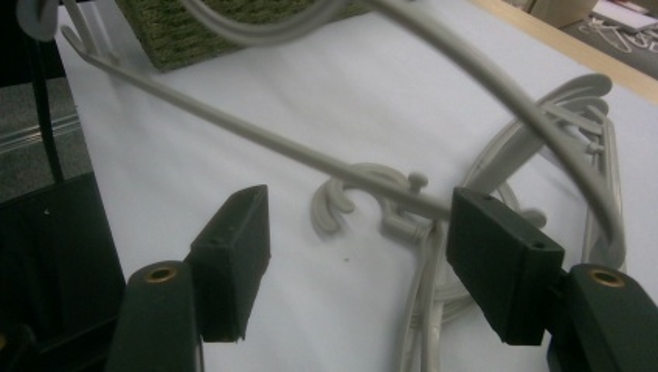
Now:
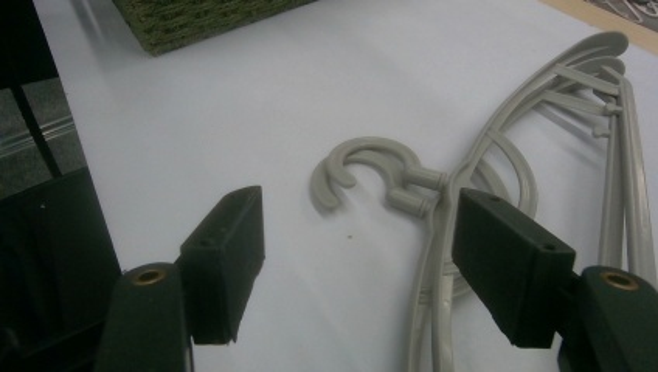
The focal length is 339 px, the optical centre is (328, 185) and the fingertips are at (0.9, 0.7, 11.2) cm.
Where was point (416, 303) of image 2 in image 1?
[408, 326]
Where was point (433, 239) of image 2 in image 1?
[426, 265]
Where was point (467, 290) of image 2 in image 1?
[456, 316]
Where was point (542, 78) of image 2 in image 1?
[532, 114]
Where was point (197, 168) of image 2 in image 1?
[202, 183]
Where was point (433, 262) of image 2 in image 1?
[425, 288]
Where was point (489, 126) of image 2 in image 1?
[482, 158]
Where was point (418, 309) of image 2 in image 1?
[409, 332]
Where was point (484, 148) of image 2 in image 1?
[476, 178]
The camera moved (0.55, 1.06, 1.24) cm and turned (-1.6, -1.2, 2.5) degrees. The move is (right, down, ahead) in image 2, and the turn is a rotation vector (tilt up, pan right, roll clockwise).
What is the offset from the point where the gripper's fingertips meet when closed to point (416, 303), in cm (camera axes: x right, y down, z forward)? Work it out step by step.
Same point in image 1: (408, 326)
Lens distortion: small, but the point shifts too little to triangulate reliably
Depth ≈ 18.5 cm
Right of the camera = (x - centre x) · depth / focal length = (416 - 328) · 18.5 / 339 = 4.8 cm
Down from the camera = (y - centre y) · depth / focal length = (303 - 185) · 18.5 / 339 = 6.4 cm
Offset = (right, down, depth) - fingertips = (4.8, 6.4, 18.5) - (0.9, 0.7, 11.2) = (3.9, 5.7, 7.3) cm
Between the fingers? no
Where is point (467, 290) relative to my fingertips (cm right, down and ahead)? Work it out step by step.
Same point in image 1: (456, 316)
Lens distortion: small, but the point shifts too little to triangulate reliably
Depth ≈ 19.1 cm
Right of the camera = (x - centre x) · depth / focal length = (467 - 328) · 19.1 / 339 = 7.8 cm
Down from the camera = (y - centre y) · depth / focal length = (290 - 185) · 19.1 / 339 = 5.9 cm
Offset = (right, down, depth) - fingertips = (7.8, 5.9, 19.1) - (0.9, 0.7, 11.2) = (6.9, 5.2, 7.9) cm
Between the fingers? no
